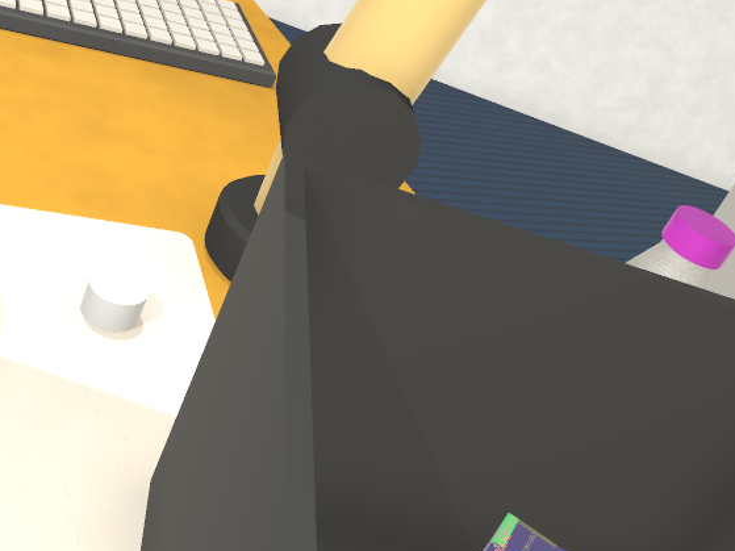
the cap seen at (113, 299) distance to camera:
51.7 cm
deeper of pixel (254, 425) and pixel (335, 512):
pixel (335, 512)
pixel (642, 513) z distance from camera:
47.9 cm
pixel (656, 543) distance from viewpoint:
49.2 cm
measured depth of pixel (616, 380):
43.3 cm
